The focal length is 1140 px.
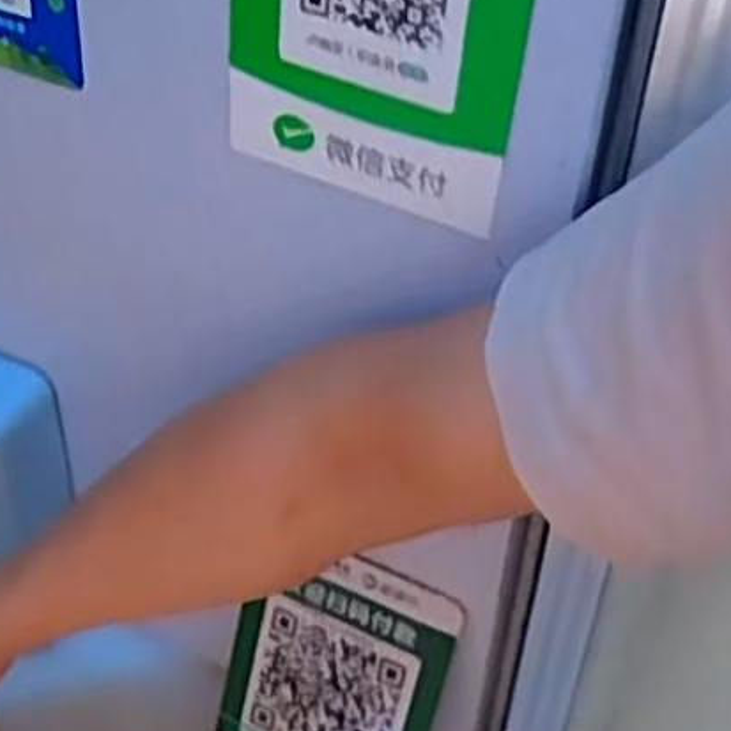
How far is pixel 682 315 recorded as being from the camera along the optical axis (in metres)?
0.287

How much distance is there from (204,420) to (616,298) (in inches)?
8.50

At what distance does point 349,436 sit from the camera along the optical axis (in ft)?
1.434

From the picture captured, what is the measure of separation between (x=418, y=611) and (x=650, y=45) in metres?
0.328

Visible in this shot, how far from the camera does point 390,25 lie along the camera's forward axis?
41.5cm

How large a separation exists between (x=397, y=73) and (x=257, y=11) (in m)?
0.066

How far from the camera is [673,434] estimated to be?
30.0 cm

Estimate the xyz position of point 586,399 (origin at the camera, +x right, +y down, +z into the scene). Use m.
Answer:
(0.064, 0.009, 0.330)

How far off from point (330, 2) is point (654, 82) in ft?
0.415

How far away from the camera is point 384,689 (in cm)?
61.8

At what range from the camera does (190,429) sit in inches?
19.11

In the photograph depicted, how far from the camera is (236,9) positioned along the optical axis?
1.461 feet

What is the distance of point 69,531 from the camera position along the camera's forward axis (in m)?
0.512

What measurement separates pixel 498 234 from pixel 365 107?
0.072 meters

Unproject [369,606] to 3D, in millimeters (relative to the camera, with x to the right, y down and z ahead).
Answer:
(2, 124, 604)

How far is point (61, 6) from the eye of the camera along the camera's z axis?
0.489 metres

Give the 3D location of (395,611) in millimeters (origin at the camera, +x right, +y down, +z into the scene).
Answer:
(16, 126, 601)

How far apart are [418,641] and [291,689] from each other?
0.085 meters
